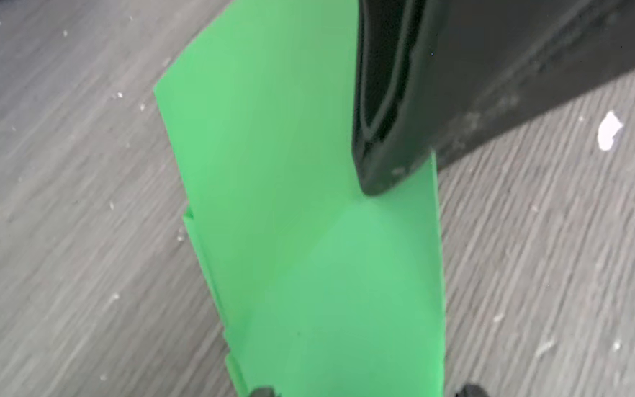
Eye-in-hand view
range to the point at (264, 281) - 140 mm
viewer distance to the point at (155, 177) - 175 mm
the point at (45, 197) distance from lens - 185 mm
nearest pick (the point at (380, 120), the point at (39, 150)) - The point at (380, 120)
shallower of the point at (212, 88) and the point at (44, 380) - The point at (44, 380)
